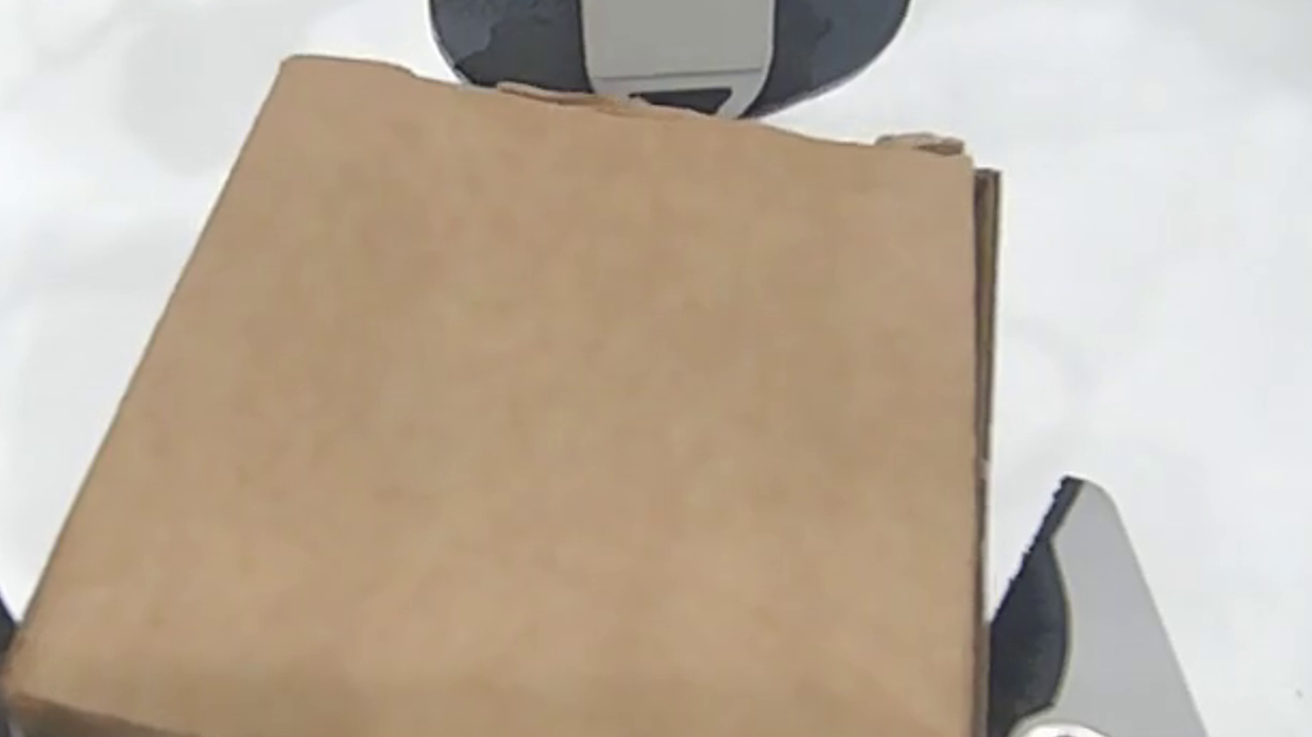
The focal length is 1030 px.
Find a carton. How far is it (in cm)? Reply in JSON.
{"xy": [543, 515], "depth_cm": 8.9}
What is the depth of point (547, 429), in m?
0.094
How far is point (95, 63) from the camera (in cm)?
23.8
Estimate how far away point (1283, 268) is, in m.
0.201
